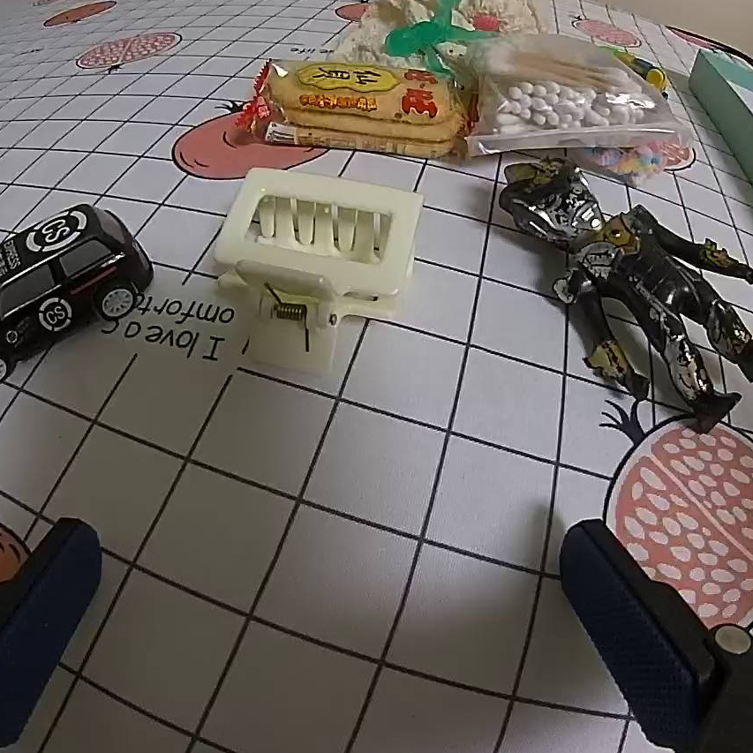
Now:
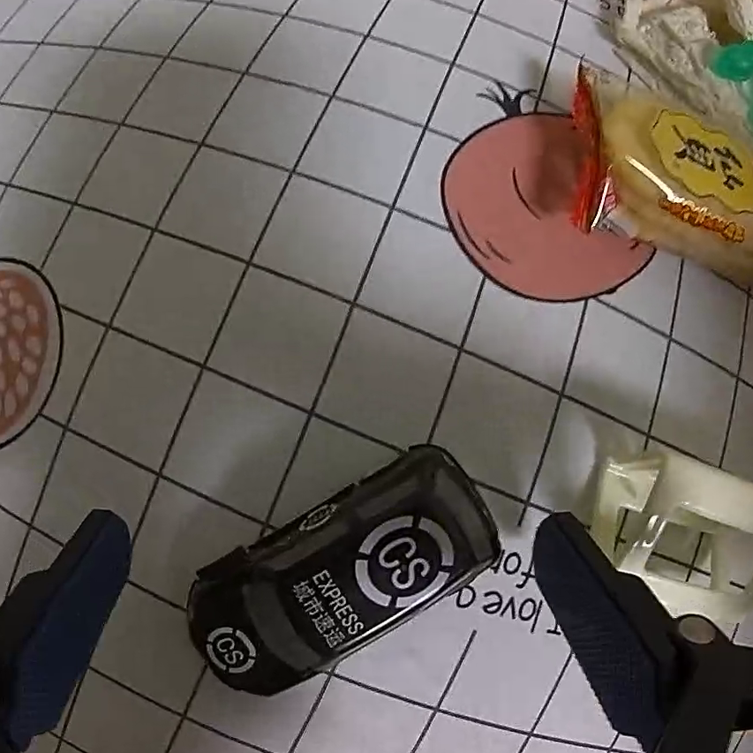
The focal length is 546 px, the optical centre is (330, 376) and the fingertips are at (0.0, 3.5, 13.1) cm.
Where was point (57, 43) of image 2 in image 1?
out of view
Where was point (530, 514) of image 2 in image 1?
[194, 278]
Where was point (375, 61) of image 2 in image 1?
[159, 104]
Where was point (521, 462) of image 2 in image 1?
[190, 251]
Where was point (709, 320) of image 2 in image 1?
[380, 173]
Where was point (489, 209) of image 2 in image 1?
[201, 149]
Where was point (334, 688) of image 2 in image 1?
[20, 402]
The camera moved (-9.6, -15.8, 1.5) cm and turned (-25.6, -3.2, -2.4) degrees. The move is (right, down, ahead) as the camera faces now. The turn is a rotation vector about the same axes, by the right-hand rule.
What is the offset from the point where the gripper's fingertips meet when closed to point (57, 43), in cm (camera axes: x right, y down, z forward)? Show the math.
Same point in image 1: out of view, so can't triangulate
Depth by eye: about 19.0 cm
Right of the camera: about -12.4 cm
Down from the camera: about -15.1 cm
Offset = (right, down, depth) - fingertips = (-12.4, -15.1, 19.0) - (0.0, 3.5, 13.1) = (-12.4, -18.6, 5.9) cm
Is that point where the fingertips would close? no
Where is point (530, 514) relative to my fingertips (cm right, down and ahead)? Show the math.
Same point in image 1: (194, 278)
Lens distortion: noticeable, but triangulation still works here
Without the rotation = (194, 278) rotated by (25.6, 3.2, 2.4) degrees = (212, -20)
Shift in y = -20 - 514 = -534 px
Pixels from centre = -20 - 376 = -396 px
Depth = (focal length * move down - pixels from centre * move ahead) / shift = (546 * (-15.8) - (-396) * 1.5) / (-534) = (-8626.8 - (-594)) / (-534) = -8032.8 / (-534) = 15.0 cm
Right of the camera: about 6.0 cm
Down from the camera: about 4.1 cm
Offset = (right, down, depth) - fingertips = (6.0, 4.1, 15.0) - (0.0, 3.5, 13.1) = (6.0, 0.6, 1.9) cm
Is that point where the fingertips would close? no
